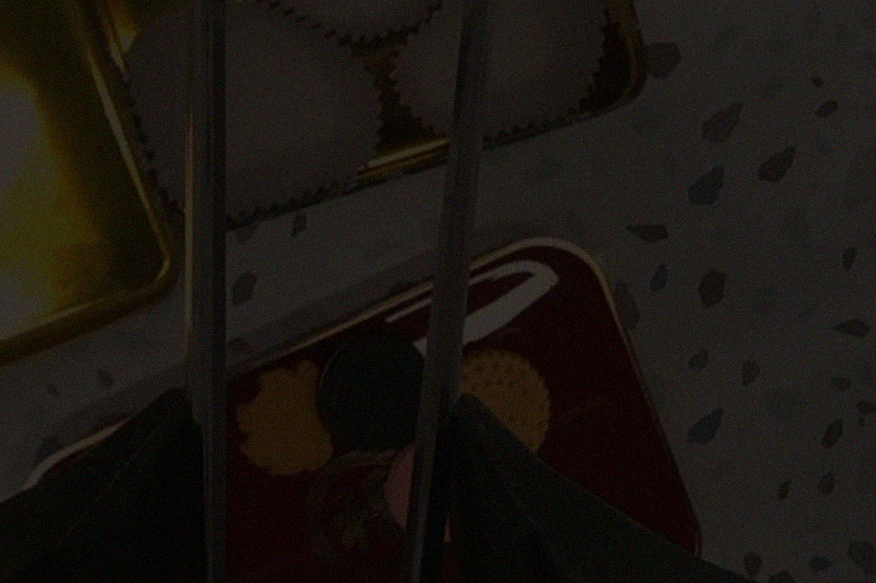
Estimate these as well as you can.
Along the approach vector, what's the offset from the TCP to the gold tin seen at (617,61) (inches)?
6.9 inches
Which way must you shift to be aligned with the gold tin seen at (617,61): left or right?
right
